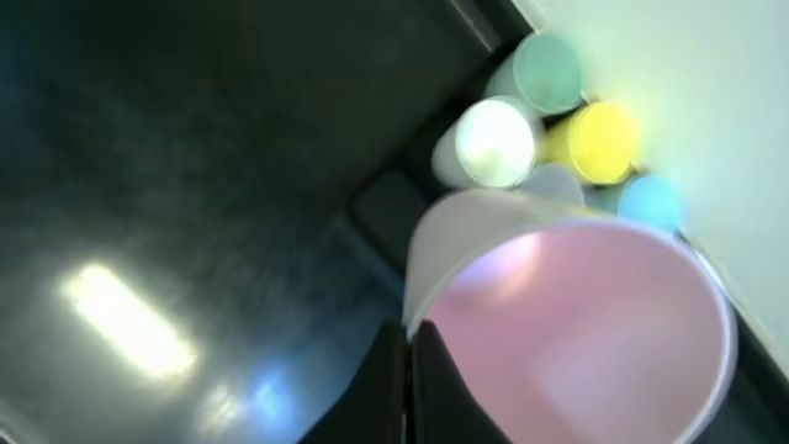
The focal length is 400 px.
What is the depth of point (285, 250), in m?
0.360
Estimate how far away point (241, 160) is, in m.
0.353
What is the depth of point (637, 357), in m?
0.120
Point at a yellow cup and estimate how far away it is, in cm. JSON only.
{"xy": [589, 142], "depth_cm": 35.9}
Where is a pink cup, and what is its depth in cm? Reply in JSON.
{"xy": [576, 307], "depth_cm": 14.2}
